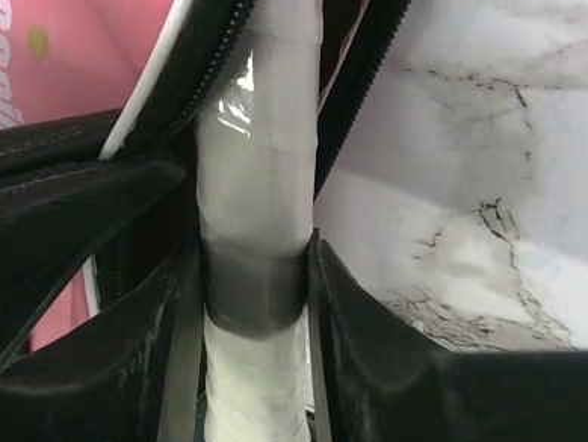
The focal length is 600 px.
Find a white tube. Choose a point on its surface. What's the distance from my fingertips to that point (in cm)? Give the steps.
Where the fingertips would meet: at (257, 251), depth ≈ 14.9 cm
White tube: at (256, 130), depth ≈ 11.3 cm
Forward = object depth − fingertip depth = 11.3 − 14.9 = -3.6 cm
Right of the fingertips ≈ 0.1 cm
Down from the fingertips ≈ -2.8 cm
Total distance = √(forward² + right² + down²) = √((-3.6)² + 0.1² + (-2.8)²) = 4.6 cm
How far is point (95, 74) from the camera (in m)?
0.14
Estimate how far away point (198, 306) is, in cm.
12.0
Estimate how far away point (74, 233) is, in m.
0.12
